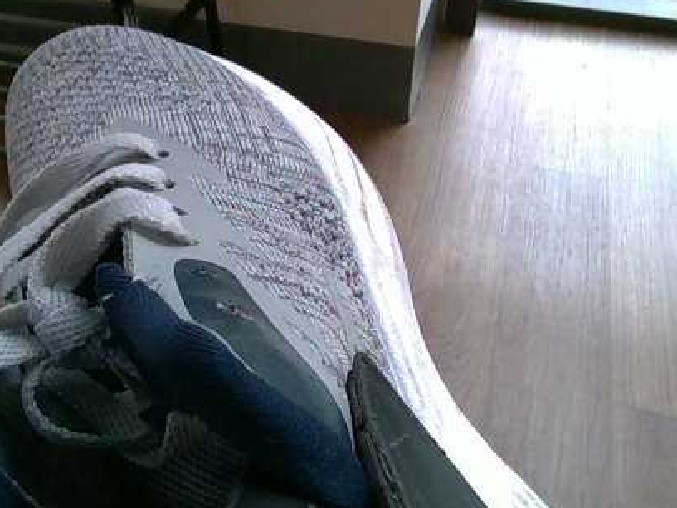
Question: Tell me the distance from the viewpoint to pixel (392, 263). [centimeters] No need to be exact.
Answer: Approx. 16 centimeters

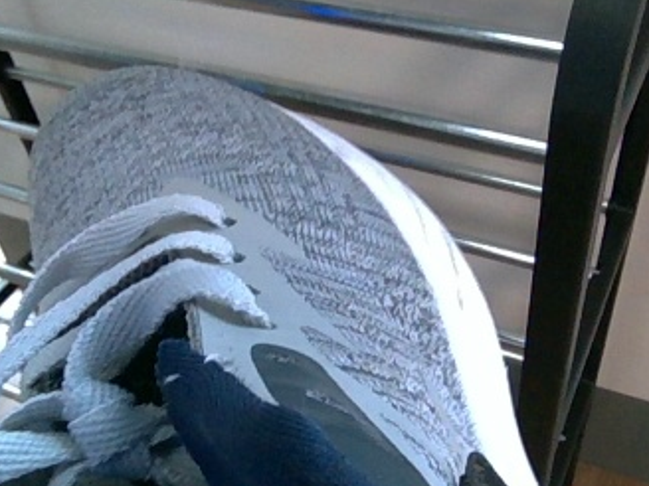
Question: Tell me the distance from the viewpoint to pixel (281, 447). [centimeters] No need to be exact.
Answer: Approx. 8 centimeters

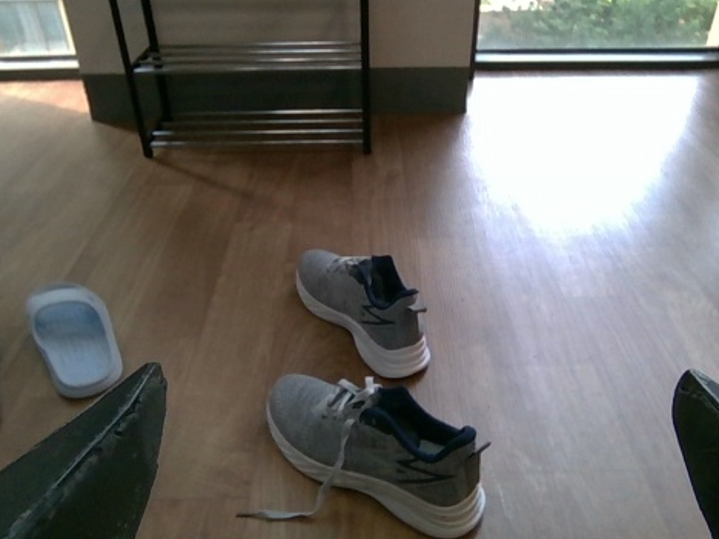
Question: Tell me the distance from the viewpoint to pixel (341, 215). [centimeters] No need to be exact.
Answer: Approx. 114 centimeters

